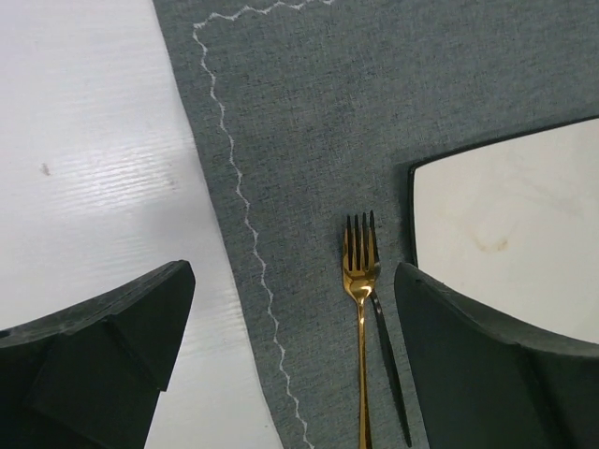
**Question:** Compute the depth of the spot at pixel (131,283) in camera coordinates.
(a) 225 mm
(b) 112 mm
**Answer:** (b)

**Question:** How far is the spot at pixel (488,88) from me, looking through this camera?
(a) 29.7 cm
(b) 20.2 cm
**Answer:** (a)

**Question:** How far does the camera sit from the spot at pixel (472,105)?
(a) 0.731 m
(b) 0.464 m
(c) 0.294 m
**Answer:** (c)

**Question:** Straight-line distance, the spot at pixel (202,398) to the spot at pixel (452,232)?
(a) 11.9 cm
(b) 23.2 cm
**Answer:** (b)

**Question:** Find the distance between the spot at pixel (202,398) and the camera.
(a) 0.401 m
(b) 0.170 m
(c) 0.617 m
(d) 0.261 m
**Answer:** (d)

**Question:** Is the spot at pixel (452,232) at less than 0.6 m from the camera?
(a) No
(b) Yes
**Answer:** (b)

